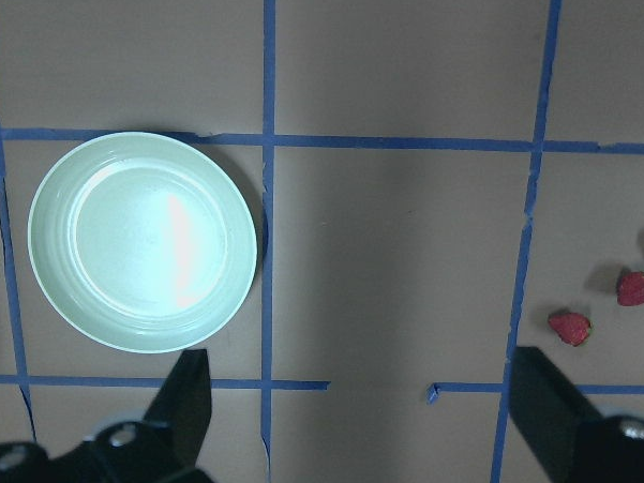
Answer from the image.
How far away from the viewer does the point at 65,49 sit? 41.5 centimetres
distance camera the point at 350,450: 51.0 centimetres
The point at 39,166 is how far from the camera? 43.8 centimetres
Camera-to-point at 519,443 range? 51.1 centimetres
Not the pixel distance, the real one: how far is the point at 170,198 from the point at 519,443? 42.0 centimetres
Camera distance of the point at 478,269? 46.6 centimetres
